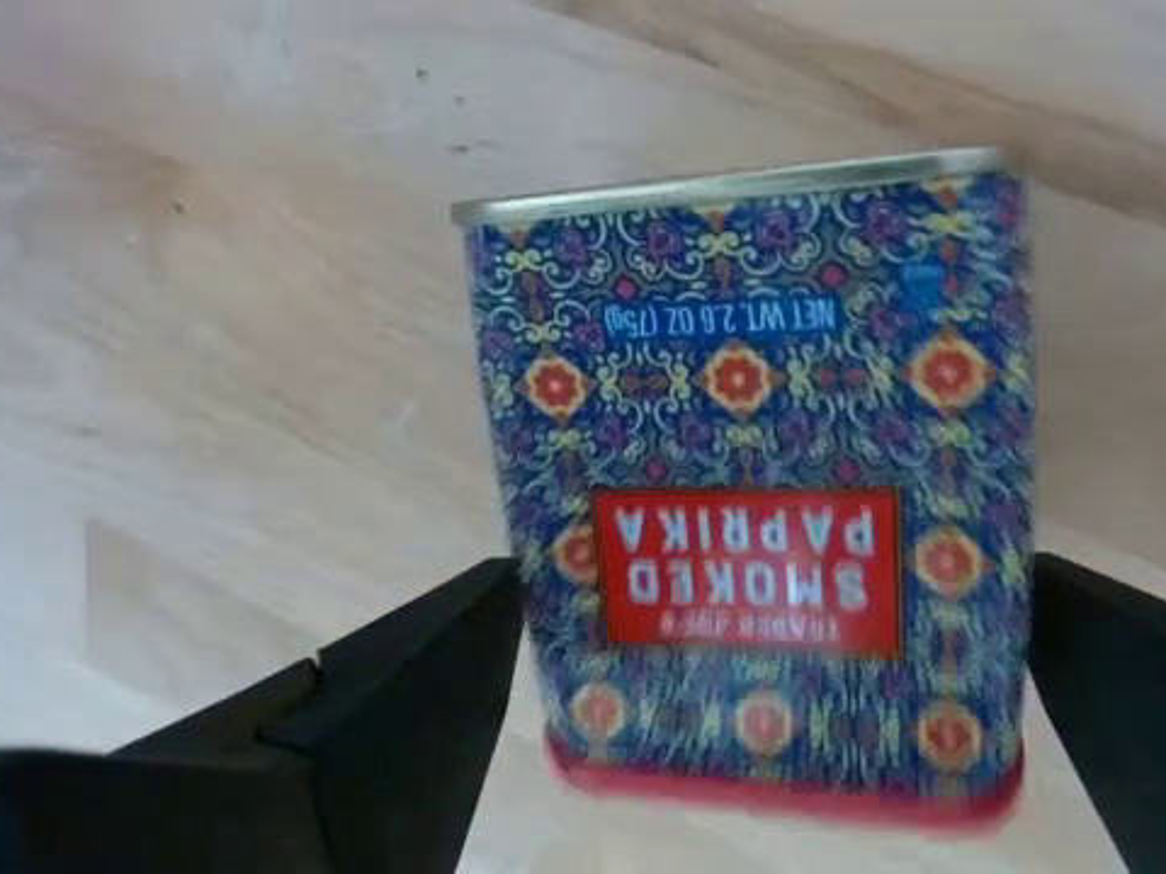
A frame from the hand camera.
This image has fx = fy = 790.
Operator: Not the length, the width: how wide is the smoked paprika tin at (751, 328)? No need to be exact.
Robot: 6 cm
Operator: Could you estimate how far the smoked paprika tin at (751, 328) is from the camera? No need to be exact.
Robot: 8 cm
